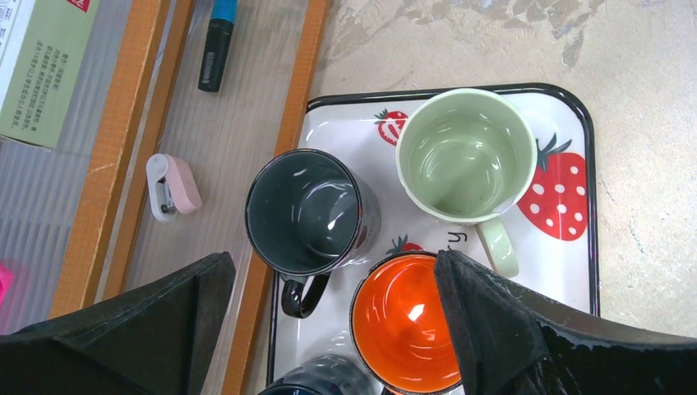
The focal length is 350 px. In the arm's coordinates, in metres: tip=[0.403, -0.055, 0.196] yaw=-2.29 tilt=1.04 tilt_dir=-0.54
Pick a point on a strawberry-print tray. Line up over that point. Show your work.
Strawberry-print tray: at (354, 123)
Spot straight below the gripper: (381, 262)
Offset right in the image: about -0.040 m
Offset up in the image: about 0.132 m
Image right, in the arm's axes = (cos(yaw), sin(yaw)) = (cos(-2.29), sin(-2.29)) = (-0.659, -0.752)
Image up, in the arm's axes = (-sin(yaw), cos(yaw)) = (0.752, -0.659)
Move = offset right * image right + offset up * image up = -0.040 * (-0.659, -0.752) + 0.132 * (0.752, -0.659) = (0.126, -0.057) m
Goal = tip + move = (0.403, -0.055) + (0.126, -0.057) = (0.529, -0.112) m
Distance to move = sqrt(0.126^2 + (-0.057)^2) = 0.138 m
Lined up already (within 0.02 m)? 0.138 >= 0.02, so no
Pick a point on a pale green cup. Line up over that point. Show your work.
Pale green cup: at (465, 144)
Spot straight below the gripper: (381, 262)
Offset right in the image: about 0.059 m
Offset up in the image: about 0.101 m
Image right, in the arm's axes = (cos(yaw), sin(yaw)) = (cos(-2.29), sin(-2.29)) = (-0.659, -0.752)
Image up, in the arm's axes = (-sin(yaw), cos(yaw)) = (0.752, -0.659)
Move = offset right * image right + offset up * image up = 0.059 * (-0.659, -0.752) + 0.101 * (0.752, -0.659) = (0.037, -0.111) m
Goal = tip + move = (0.403, -0.055) + (0.037, -0.111) = (0.440, -0.166) m
Distance to move = sqrt(0.037^2 + (-0.111)^2) = 0.117 m
Lined up already (within 0.02 m)? 0.117 >= 0.02, so no
